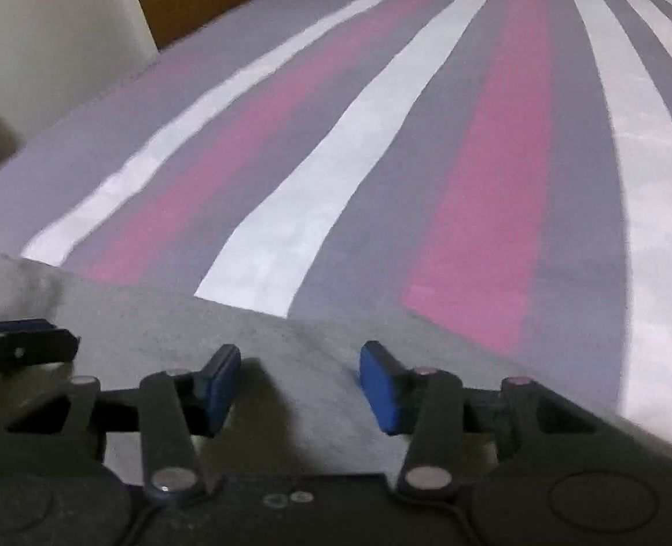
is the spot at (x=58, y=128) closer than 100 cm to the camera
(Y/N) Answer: Y
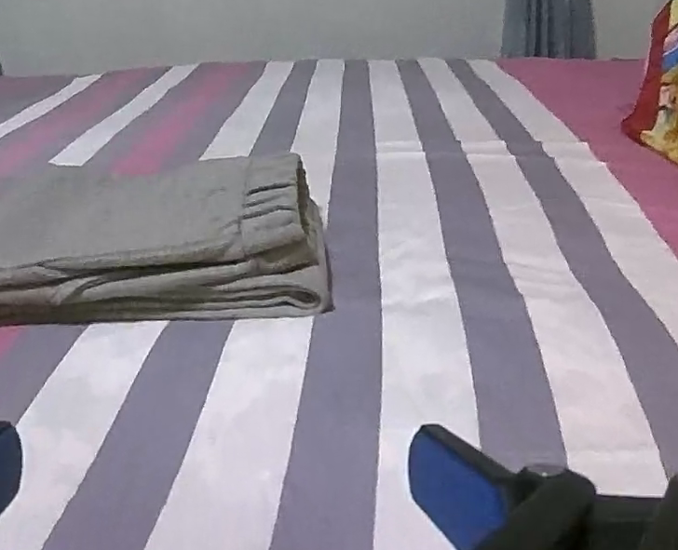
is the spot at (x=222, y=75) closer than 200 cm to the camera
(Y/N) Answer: Y
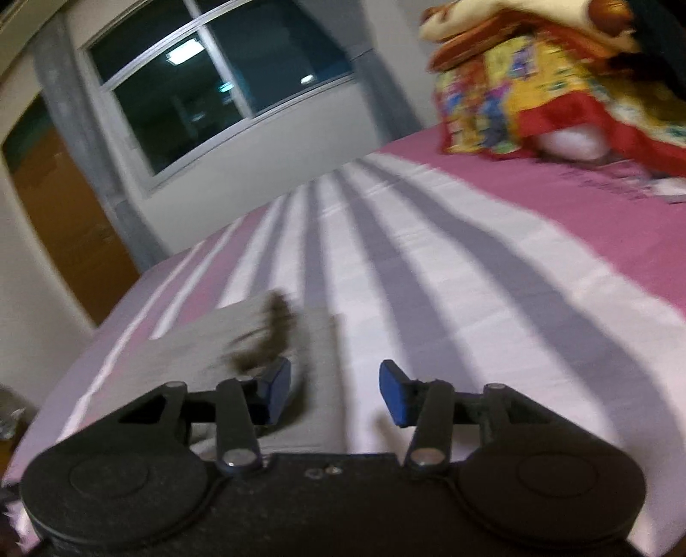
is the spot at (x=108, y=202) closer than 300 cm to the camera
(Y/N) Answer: Y
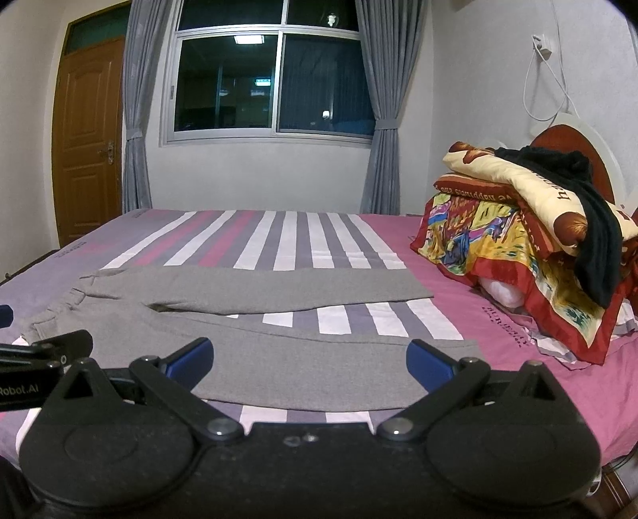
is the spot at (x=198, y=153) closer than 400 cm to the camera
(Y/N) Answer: Y
